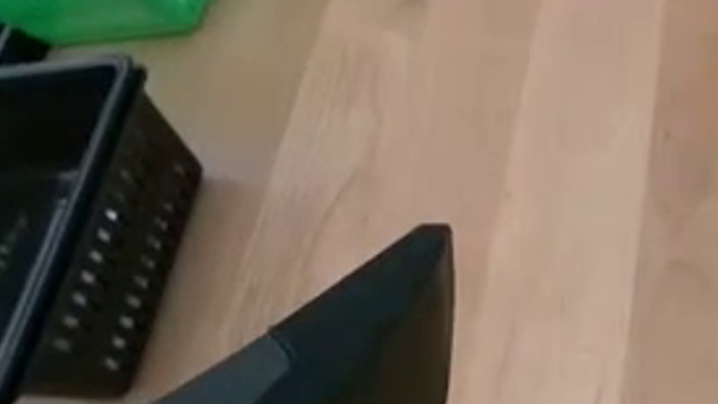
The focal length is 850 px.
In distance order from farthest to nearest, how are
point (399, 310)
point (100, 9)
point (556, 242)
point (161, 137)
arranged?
1. point (100, 9)
2. point (161, 137)
3. point (556, 242)
4. point (399, 310)

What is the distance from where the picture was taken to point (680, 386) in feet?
0.687

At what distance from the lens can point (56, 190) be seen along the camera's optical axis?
364mm

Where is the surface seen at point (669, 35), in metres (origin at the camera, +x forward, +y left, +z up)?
(0.255, -0.098, 0.053)

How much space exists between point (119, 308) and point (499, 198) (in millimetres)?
128

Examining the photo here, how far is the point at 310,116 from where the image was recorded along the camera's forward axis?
0.324 meters

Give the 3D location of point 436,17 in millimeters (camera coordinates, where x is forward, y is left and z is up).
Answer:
(312, -29, 68)

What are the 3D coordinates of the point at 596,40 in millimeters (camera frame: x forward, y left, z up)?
(269, -78, 53)

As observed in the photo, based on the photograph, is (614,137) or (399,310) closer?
(399,310)

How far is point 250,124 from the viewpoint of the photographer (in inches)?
13.33

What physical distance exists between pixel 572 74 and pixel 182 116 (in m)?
0.167

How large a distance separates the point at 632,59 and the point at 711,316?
8.9 cm

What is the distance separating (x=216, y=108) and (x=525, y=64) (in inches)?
5.20

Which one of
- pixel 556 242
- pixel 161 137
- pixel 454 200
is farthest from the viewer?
pixel 161 137

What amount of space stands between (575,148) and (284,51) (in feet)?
0.455

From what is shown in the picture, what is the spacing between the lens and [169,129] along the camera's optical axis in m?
0.310

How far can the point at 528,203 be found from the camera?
25.7cm

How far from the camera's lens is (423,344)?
0.293 feet

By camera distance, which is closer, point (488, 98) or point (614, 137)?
point (614, 137)

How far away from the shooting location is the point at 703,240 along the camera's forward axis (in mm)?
222

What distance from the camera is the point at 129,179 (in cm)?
29.4

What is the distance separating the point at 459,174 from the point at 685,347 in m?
0.094

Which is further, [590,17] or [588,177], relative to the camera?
[590,17]
